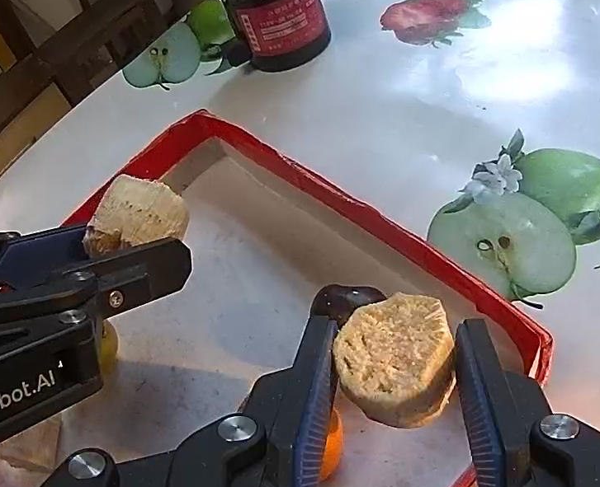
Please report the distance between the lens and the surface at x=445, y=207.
Maybe 20.6 cm.

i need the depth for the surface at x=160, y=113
The camera is 31.7 cm from the surface at x=160, y=113.

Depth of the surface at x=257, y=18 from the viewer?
It's 27.5 cm away.

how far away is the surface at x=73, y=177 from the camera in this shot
About 30.3 cm from the camera.

